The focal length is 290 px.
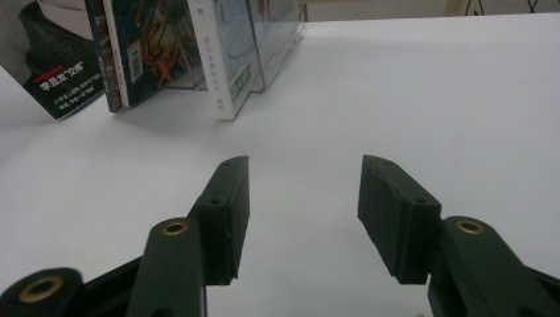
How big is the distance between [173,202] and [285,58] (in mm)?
208

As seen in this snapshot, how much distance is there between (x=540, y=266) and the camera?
12.9 cm

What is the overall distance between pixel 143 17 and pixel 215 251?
25.5 cm

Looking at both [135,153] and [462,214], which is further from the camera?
[135,153]

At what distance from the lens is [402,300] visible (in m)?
0.131

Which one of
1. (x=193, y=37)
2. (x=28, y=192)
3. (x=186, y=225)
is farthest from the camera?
(x=193, y=37)

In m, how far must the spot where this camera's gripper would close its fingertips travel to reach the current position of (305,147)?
0.105

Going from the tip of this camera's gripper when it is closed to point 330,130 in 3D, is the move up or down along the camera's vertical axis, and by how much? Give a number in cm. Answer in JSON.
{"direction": "up", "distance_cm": 2.9}

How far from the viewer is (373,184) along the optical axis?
91 mm

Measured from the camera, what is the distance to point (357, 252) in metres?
0.151

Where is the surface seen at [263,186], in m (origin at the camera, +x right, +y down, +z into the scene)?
(-0.011, 0.019, 0.193)

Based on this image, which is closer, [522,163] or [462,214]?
[462,214]

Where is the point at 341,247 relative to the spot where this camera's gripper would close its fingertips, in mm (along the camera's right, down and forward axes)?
(24, 41, 42)

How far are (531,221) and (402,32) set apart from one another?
0.843 feet

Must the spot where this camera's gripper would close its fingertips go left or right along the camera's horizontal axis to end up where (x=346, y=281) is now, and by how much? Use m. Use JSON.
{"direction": "right", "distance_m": 0.024}

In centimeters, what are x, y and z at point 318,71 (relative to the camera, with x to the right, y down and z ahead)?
(4.0, -8.9, 29.3)

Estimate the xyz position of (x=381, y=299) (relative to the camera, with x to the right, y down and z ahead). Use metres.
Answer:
(0.047, 0.065, 0.133)

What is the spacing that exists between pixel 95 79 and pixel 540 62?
1.428 ft

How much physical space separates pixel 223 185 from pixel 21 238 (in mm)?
191

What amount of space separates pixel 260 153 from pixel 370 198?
13.3cm

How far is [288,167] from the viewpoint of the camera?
203 millimetres

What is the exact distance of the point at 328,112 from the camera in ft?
0.792

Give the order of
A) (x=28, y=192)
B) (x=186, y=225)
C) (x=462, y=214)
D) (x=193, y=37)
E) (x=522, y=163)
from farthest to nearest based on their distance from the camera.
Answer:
(x=193, y=37) → (x=28, y=192) → (x=522, y=163) → (x=462, y=214) → (x=186, y=225)

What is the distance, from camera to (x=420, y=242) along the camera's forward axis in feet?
0.238

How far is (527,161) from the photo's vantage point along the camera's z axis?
17.8 centimetres

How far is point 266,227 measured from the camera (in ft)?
0.556
